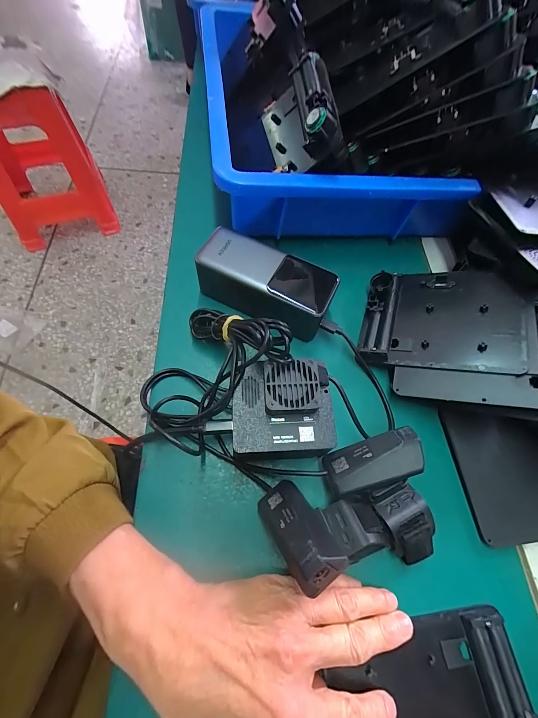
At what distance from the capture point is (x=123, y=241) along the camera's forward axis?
4.429 feet

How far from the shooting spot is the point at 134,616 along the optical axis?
0.176m

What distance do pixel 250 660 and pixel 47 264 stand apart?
152.3cm

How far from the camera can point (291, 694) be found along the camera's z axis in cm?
15.9

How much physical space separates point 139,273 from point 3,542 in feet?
4.090

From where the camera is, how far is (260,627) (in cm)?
17.7

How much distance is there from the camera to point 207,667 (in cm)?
16.4

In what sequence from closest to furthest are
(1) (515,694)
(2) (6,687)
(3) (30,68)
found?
1. (1) (515,694)
2. (2) (6,687)
3. (3) (30,68)

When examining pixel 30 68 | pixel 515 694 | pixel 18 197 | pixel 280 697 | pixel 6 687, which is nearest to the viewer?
pixel 280 697

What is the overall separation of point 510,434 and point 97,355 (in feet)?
3.801

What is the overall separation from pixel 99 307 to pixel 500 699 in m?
1.335

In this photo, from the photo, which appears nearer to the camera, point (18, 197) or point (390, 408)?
point (390, 408)

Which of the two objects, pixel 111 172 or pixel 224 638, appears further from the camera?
pixel 111 172

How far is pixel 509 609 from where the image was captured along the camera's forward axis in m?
0.226

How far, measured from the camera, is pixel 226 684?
0.161 meters

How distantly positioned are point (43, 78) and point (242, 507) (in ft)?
4.475

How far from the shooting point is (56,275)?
4.079 feet

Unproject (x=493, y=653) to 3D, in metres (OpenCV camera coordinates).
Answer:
(0.148, 0.193, 0.205)

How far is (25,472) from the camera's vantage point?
0.698ft

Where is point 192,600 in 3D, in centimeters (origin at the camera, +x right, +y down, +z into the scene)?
(-4.6, 14.4, 18.7)

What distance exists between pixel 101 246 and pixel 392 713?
154.2 centimetres

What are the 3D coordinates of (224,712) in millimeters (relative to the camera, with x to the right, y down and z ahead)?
(-22, 177, 156)

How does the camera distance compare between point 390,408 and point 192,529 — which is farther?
point 390,408
